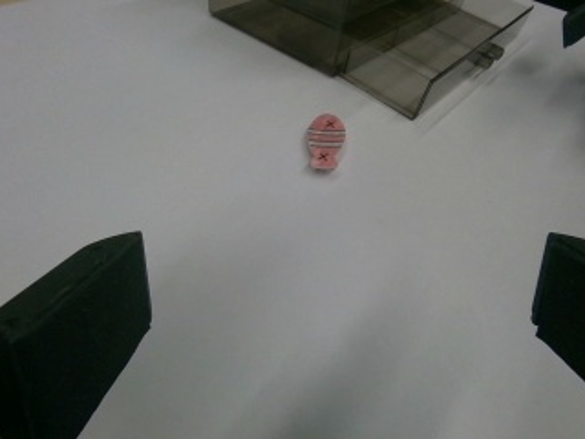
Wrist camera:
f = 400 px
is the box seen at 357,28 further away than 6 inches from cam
Yes.

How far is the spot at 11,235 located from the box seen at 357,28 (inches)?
9.6

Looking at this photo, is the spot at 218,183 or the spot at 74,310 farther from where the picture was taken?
spot at 218,183

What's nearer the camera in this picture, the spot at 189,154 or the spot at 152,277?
spot at 152,277

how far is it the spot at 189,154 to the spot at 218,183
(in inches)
1.1

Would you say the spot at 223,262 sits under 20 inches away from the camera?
Yes.

